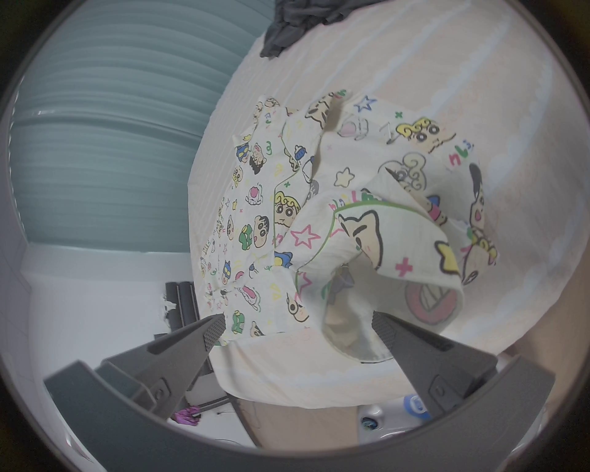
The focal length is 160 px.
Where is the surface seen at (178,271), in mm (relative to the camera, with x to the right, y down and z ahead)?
(-1593, 476, 1853)

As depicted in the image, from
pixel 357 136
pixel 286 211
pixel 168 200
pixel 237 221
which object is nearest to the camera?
pixel 357 136

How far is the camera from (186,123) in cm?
100.2

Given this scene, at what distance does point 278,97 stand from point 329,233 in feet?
1.026

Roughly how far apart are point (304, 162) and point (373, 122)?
0.087m

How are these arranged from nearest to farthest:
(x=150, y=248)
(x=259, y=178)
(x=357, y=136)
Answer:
1. (x=357, y=136)
2. (x=259, y=178)
3. (x=150, y=248)

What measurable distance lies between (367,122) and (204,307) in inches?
26.85

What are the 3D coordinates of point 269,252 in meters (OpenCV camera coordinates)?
(-0.032, 0.021, 0.204)

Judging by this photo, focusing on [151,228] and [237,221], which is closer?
[237,221]

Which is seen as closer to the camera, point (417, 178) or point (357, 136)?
point (417, 178)

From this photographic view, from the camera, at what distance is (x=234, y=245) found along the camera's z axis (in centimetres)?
31.6

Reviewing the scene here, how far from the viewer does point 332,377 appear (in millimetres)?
139

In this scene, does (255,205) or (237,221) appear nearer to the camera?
(255,205)

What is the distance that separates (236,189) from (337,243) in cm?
27.2

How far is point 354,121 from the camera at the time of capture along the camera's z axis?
0.463ft

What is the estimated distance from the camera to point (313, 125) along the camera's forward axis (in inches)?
6.04

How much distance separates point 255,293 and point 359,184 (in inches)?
8.05

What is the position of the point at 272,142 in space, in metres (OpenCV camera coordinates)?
(-0.033, -0.138, 0.212)

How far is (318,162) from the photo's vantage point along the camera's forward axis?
0.170 m

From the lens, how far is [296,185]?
0.618 feet

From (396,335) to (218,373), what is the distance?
66.1 centimetres

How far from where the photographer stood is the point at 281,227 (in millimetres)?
191

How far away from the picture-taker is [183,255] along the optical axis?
2.035 meters
